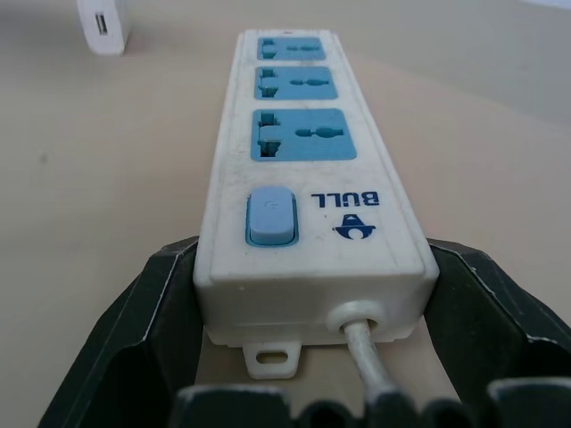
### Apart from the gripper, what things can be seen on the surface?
a power strip and a USB charger

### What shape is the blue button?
rectangular with rounded corners

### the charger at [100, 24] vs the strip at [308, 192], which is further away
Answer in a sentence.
In this photo, of the charger at [100, 24] and the strip at [308, 192], the more distant one is the charger.

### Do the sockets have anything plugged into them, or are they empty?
empty

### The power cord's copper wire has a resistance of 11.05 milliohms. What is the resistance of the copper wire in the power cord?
The copper wire has a resistance of 11.05 milliohms.

